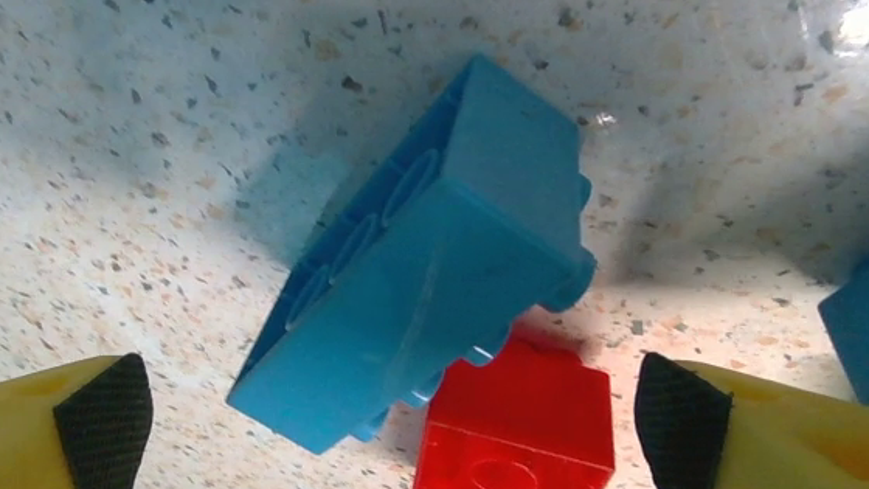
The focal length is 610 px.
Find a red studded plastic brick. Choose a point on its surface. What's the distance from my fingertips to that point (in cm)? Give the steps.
Where the fingertips would meet: at (392, 388), depth: about 9.3 cm
Red studded plastic brick: at (517, 455), depth: about 10.1 cm
Forward = object depth - fingertip depth = 10.1 - 9.3 = 0.8 cm
Right of the fingertips: about 2.1 cm
Down from the fingertips: about 1.4 cm
Distance = sqrt(forward^2 + right^2 + down^2) = sqrt(0.8^2 + 2.1^2 + 1.4^2) = 2.6 cm
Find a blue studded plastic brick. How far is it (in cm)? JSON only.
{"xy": [424, 263], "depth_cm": 7.2}
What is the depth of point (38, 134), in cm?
12.0
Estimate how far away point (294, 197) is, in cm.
11.3
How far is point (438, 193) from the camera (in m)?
0.065
